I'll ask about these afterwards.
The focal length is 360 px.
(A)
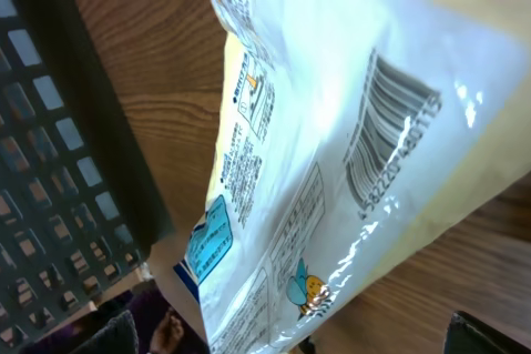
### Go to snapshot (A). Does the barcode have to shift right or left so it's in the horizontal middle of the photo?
left

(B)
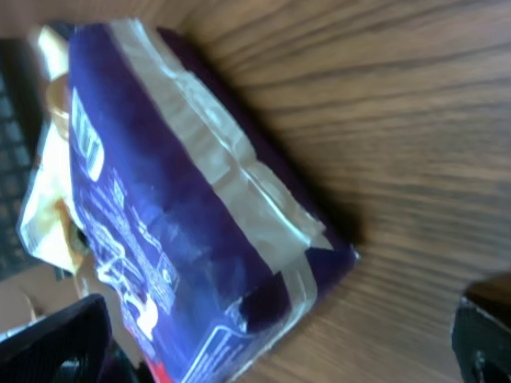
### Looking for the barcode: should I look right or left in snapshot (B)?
left

